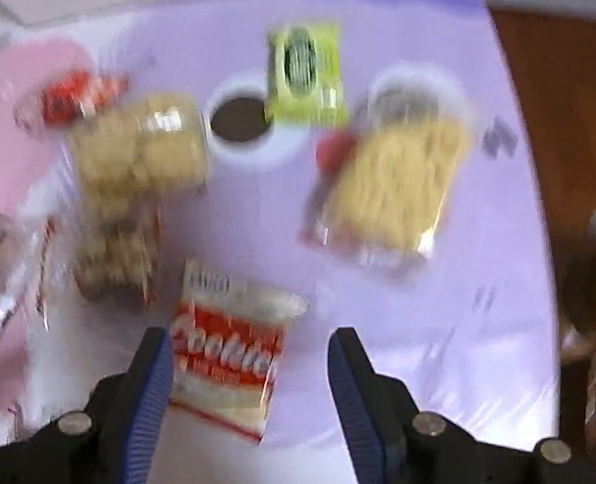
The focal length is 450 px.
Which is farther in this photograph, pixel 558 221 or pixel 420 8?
pixel 558 221

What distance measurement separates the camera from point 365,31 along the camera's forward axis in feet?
0.899

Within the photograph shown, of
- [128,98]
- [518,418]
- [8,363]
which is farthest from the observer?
[128,98]

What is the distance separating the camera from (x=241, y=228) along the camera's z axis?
246 millimetres

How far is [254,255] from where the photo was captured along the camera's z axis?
0.242m

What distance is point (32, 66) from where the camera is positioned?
29.0cm

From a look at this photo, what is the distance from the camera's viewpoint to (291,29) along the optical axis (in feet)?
0.844

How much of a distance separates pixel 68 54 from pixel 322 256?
24.8 centimetres

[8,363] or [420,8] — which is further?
[420,8]

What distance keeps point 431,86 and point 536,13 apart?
1167mm

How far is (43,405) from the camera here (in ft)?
0.744

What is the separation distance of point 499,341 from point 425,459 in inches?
6.75

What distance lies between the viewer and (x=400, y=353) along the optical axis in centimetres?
22.5

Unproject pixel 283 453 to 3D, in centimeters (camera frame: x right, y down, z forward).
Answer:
(-0.5, 11.2, 21.6)

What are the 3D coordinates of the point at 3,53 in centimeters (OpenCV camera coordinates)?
(-25.4, -16.5, 29.8)

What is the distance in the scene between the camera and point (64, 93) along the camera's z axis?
241 millimetres

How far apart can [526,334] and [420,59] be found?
7.19 inches

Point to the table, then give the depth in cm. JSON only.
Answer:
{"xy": [466, 305], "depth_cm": 22.9}
